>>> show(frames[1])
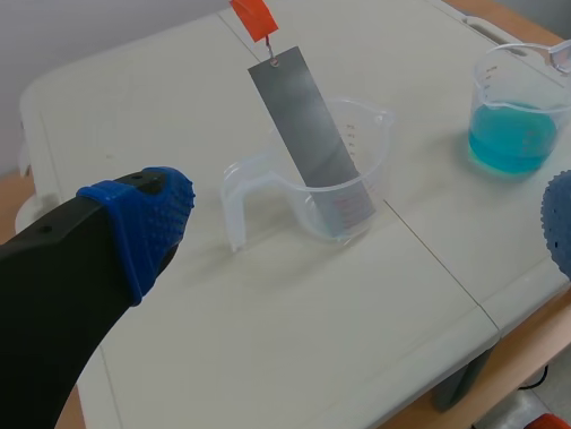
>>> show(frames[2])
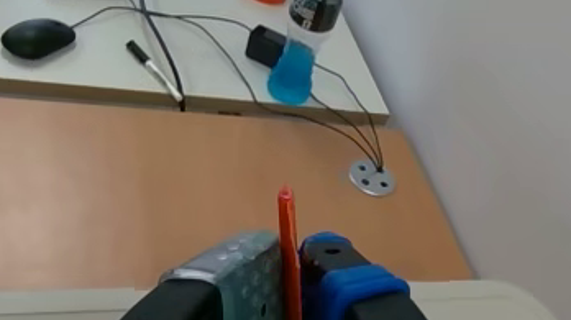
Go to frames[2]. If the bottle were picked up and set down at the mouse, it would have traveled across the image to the left.
